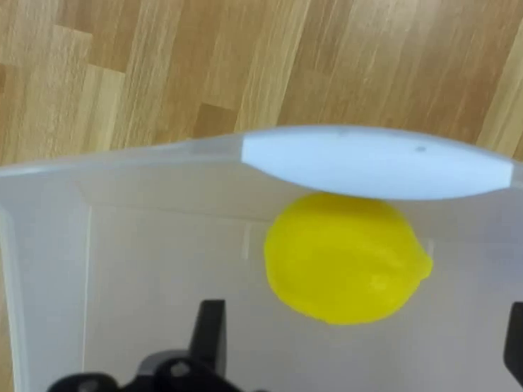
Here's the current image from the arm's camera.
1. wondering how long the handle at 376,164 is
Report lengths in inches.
3.2 in, roughly.
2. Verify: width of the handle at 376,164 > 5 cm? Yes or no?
no
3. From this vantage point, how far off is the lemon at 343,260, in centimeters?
The depth is 20.0 cm.
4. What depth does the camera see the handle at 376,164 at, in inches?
6.0 in, roughly.
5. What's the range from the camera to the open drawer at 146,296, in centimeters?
Its depth is about 23.9 cm.
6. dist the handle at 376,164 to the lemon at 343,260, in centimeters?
Roughly 5.6 cm in a straight line.
